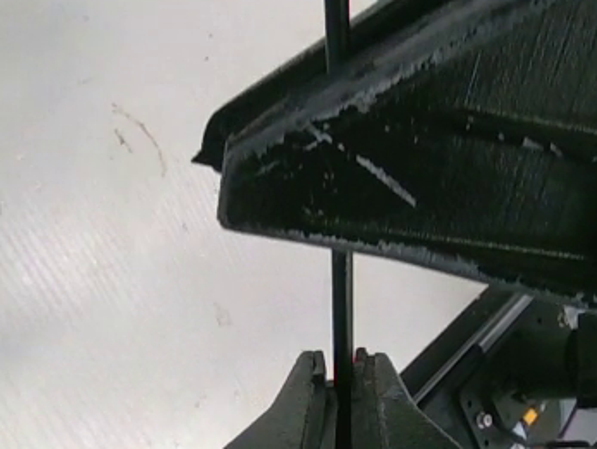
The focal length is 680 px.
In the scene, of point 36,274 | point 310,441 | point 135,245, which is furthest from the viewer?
point 135,245

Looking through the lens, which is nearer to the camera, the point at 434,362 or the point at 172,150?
the point at 172,150

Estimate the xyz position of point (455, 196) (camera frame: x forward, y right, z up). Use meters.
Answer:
(0.103, 0.024, 0.004)

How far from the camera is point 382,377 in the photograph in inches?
4.73

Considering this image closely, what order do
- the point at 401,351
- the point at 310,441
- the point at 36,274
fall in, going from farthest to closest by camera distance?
the point at 401,351 → the point at 36,274 → the point at 310,441

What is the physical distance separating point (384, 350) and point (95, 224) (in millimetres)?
232

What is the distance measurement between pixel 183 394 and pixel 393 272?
0.664 feet

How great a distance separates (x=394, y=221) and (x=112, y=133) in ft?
1.044

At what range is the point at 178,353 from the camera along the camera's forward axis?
0.392 meters

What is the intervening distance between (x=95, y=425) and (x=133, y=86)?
19.2 centimetres

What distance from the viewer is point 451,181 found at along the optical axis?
10.2 cm

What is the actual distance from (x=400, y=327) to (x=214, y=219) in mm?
177

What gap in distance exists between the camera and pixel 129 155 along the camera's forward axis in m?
0.398

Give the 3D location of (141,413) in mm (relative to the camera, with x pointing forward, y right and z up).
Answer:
(370, -87, -104)

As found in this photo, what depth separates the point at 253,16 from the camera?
480 mm

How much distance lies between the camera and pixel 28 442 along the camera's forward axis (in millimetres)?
330

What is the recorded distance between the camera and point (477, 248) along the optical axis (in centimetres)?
10.7

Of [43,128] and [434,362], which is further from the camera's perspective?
[434,362]

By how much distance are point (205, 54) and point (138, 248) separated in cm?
13.8

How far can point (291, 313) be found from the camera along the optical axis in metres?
0.450

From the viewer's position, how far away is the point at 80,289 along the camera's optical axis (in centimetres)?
36.3

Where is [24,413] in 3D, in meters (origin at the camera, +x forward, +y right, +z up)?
(0.333, -0.134, -0.093)
